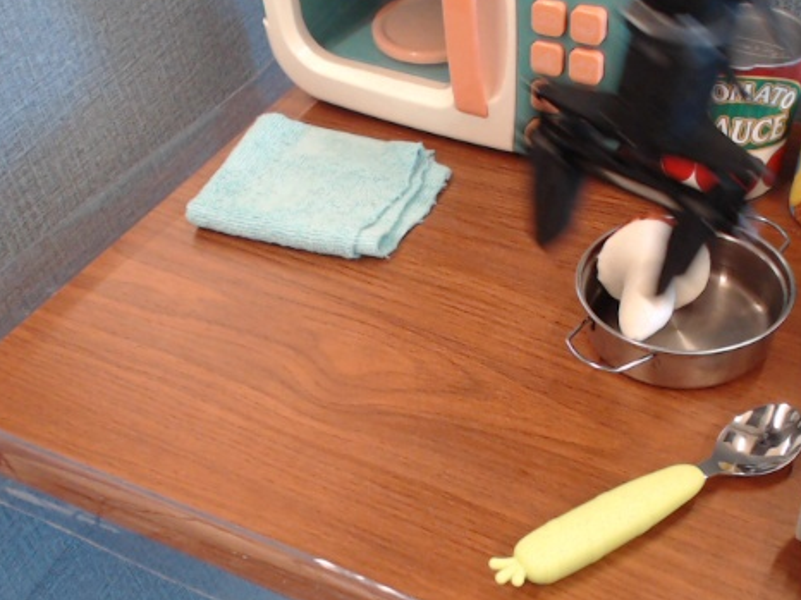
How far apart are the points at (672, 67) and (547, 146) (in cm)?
6.5
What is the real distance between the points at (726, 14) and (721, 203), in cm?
6.7
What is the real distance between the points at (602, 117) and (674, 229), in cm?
5.0
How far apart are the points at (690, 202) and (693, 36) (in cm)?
6.1
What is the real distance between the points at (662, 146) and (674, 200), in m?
0.025
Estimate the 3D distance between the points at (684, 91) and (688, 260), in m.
0.063
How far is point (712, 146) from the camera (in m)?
0.391
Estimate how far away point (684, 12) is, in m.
0.353
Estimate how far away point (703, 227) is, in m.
0.392
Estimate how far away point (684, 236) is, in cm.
39.8
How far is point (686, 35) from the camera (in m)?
0.354
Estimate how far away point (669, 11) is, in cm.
35.6
